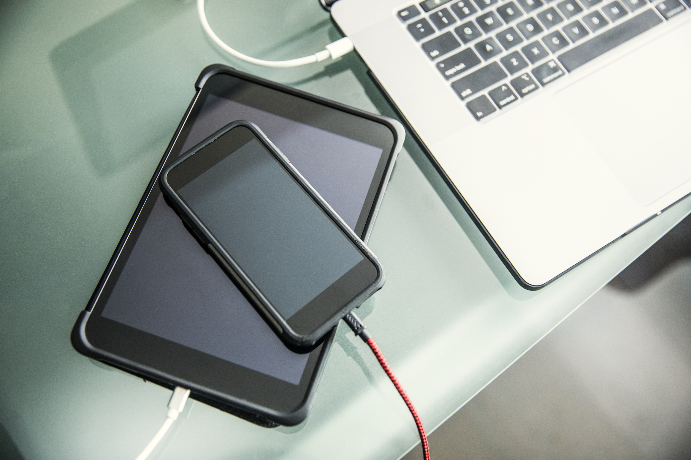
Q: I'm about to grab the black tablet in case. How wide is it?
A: 16.3cm.
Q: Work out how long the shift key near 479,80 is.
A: 4.0cm.
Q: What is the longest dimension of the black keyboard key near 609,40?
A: 8.9cm.
